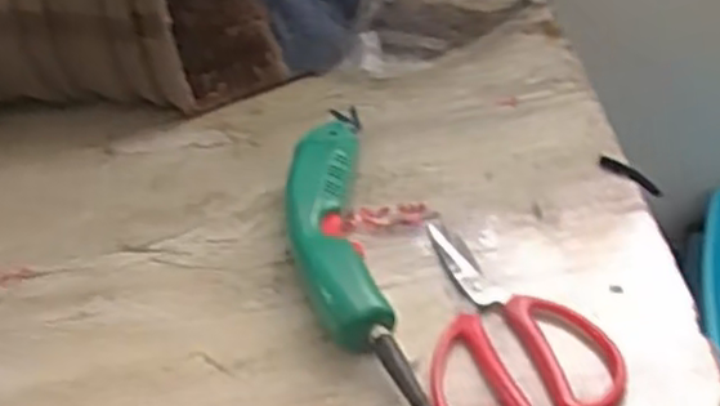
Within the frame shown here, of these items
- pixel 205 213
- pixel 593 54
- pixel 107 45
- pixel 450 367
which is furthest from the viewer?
pixel 593 54

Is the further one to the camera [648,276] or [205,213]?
[205,213]

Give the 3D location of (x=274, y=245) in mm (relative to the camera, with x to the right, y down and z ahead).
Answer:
(-59, 29, 641)

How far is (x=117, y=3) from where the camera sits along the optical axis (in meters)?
0.749

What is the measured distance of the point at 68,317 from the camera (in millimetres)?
625

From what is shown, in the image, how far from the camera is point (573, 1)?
3.822ft

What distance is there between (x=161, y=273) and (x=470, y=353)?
0.238 meters

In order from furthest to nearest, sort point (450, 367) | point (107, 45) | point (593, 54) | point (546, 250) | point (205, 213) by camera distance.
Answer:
point (593, 54)
point (107, 45)
point (205, 213)
point (546, 250)
point (450, 367)

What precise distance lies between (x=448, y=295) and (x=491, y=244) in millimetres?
53

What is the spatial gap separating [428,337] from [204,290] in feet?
0.537

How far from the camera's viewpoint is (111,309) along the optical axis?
24.55 inches

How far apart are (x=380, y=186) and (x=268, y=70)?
193mm

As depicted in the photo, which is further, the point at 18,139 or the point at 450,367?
the point at 18,139

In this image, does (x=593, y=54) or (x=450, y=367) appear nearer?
(x=450, y=367)

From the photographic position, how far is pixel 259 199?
68.6 cm

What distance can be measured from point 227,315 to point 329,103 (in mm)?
250

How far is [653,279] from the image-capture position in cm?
55.3

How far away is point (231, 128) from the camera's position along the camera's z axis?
0.781 m

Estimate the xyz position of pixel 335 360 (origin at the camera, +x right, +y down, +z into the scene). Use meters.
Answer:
(-0.014, 0.095, 0.552)

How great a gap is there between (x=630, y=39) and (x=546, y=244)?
0.739 meters

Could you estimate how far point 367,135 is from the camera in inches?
28.54

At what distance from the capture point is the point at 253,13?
0.813 metres

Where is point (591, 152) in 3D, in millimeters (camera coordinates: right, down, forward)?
(178, -38, 667)
